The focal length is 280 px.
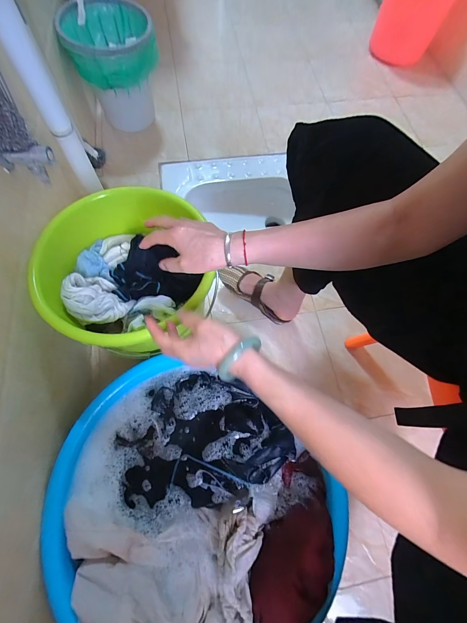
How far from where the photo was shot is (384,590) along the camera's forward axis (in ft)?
1.852

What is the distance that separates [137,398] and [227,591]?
326 millimetres

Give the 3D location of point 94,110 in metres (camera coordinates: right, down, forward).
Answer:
(-0.450, -0.653, 0.894)

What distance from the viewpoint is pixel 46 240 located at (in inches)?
19.62

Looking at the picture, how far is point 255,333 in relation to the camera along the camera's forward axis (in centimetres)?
73.9

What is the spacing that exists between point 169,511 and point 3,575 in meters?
0.222

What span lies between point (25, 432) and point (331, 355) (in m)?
0.665

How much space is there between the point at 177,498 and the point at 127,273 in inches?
16.51

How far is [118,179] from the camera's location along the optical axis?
3.096ft

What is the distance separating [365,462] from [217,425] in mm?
337

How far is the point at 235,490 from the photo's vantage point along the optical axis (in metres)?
0.491

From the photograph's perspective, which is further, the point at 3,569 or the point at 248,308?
the point at 248,308

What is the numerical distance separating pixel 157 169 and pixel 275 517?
1.053 m

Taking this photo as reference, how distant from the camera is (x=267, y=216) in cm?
105.9

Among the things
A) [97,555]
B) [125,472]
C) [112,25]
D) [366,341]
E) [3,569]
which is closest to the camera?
[3,569]

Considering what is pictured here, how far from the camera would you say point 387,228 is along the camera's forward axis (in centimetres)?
32.4

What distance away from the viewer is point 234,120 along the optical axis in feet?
3.720

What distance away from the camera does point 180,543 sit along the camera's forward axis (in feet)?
1.514

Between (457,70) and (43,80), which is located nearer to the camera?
(43,80)

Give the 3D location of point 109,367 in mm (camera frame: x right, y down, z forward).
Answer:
(-324, 146, 719)

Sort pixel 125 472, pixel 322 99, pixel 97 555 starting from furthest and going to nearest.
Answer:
pixel 322 99, pixel 125 472, pixel 97 555

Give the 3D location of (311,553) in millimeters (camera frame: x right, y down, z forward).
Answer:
(113, 350, 397)

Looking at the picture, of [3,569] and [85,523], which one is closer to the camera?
[3,569]
